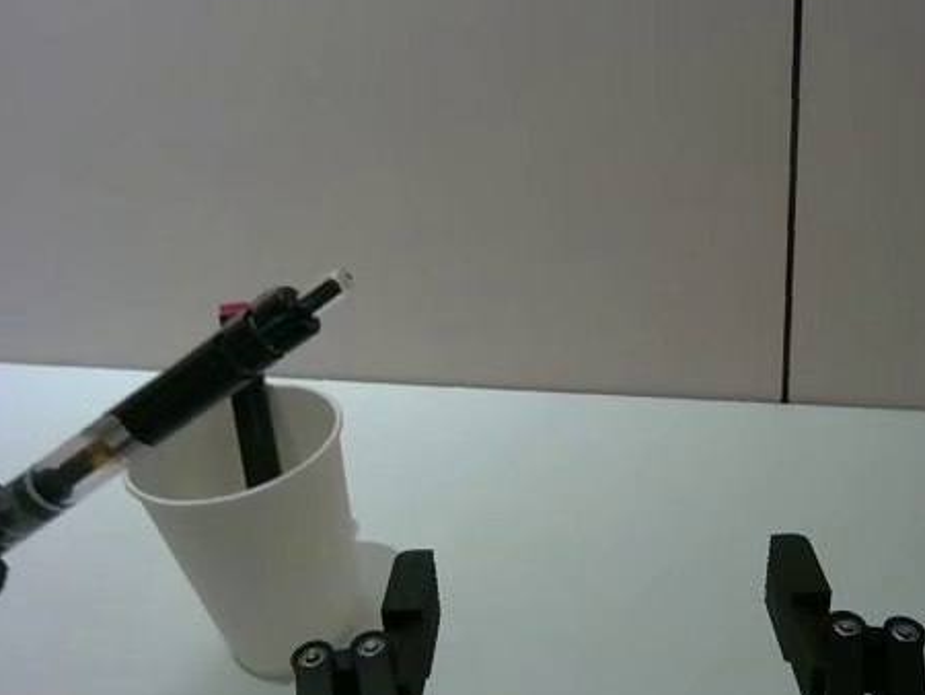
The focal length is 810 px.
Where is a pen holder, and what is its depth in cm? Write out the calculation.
Position in the image: (268, 554)
Opposite edges: (189, 581), (343, 484)
Size in the image = √((343 - 189)² + (581 - 484)²) = 182 px
Physical size ≈ 7.4 cm
Depth = focal length · physical size / size in the image = 810 · 7.4 / 182 = 32.9 cm
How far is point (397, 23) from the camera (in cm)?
47.5
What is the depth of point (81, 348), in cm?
66.5
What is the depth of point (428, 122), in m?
0.501
